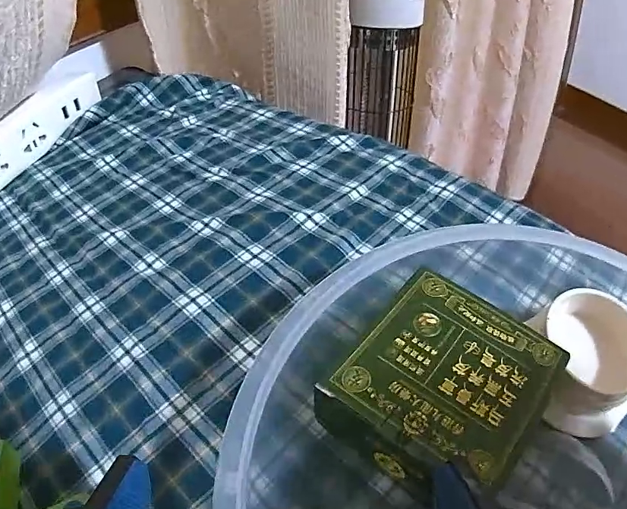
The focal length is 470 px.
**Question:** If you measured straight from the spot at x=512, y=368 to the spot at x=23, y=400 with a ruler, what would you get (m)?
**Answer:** 0.197 m

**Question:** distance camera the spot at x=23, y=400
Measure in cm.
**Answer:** 16.9 cm

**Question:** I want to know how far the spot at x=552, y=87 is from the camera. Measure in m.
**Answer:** 1.180 m

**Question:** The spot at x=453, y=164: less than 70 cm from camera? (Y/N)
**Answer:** N

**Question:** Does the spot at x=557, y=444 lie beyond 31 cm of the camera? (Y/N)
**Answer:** N

